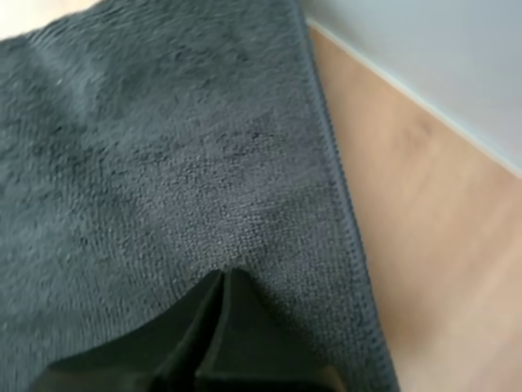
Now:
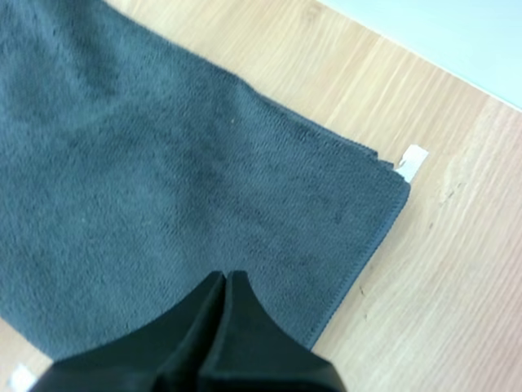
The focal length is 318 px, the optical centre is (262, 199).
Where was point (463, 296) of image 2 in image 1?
out of view
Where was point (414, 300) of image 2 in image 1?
out of view
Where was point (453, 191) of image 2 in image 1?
out of view
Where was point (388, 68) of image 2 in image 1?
out of view
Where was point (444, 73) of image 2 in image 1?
out of view
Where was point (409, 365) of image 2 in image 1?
out of view
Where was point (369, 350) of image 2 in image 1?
out of view
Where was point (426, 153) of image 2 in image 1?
out of view
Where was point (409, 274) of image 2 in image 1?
out of view
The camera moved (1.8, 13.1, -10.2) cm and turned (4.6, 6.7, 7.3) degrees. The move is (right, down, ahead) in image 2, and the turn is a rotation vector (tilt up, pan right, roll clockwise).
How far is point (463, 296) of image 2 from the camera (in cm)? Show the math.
In image 1: out of view, so can't triangulate
Depth by eye ≈ 17.8 cm
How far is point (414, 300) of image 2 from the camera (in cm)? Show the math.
In image 1: out of view, so can't triangulate
Depth by eye ≈ 17.9 cm
